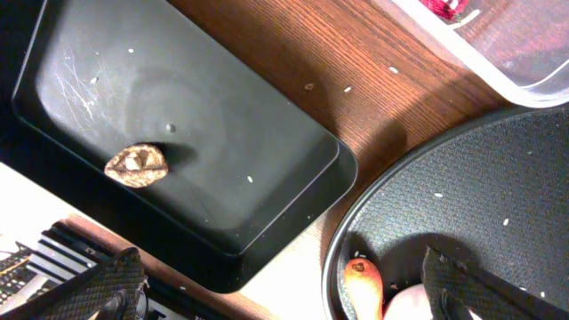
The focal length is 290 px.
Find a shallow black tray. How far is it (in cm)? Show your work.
Pixel: (127, 74)
Edge pixels: (98, 220), (211, 39)
Span in pixels = √((211 - 98)² + (220 - 39)²) = 213 px
Actual span ≈ 17.7 cm
Depth = focal length × actual span / span in pixels = 290 × 17.7 / 213 = 24.1 cm
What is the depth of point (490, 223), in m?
0.254
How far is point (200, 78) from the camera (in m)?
0.225
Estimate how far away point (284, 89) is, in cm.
22.5
